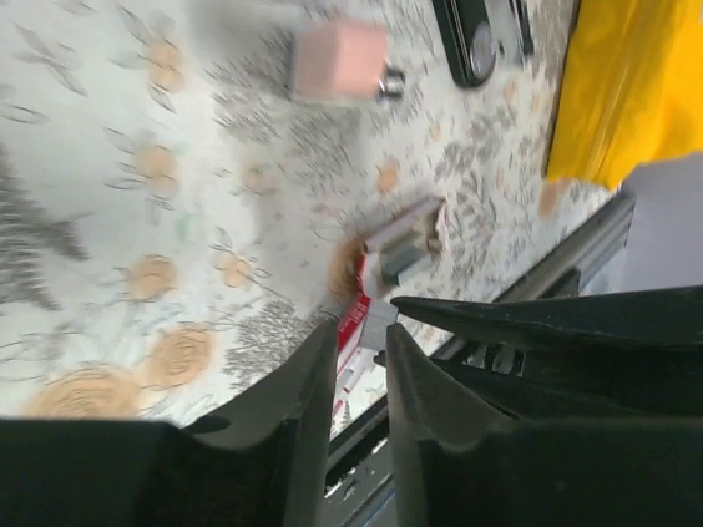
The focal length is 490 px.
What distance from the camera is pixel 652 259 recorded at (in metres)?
0.704

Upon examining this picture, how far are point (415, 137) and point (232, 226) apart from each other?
0.416ft

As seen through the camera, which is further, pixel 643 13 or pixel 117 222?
pixel 643 13

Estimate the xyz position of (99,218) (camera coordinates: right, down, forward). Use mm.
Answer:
(-86, -15, 168)

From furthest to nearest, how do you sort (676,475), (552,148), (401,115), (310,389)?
(552,148) → (401,115) → (310,389) → (676,475)

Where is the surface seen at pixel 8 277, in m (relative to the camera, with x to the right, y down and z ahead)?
(-0.107, 0.004, 0.154)

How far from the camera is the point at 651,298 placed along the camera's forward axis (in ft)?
0.542

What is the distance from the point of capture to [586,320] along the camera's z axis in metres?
0.174

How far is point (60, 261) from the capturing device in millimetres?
163

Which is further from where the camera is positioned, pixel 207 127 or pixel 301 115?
pixel 301 115

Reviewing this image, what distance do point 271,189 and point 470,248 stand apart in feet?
0.647

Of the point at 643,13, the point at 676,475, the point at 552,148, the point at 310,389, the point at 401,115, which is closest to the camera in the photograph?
the point at 676,475

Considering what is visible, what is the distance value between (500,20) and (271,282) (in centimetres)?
18.5

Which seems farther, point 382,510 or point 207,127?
point 382,510

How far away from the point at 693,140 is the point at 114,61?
1.808 ft

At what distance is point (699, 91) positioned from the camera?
444 mm

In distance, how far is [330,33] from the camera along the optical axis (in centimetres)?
14.2

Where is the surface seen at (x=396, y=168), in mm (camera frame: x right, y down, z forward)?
(26, -54, 275)

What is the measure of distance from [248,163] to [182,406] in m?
0.110

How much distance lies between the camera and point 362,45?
0.460 feet

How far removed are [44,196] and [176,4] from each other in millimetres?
77

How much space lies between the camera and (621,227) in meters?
0.667

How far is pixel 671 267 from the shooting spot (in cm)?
68.9
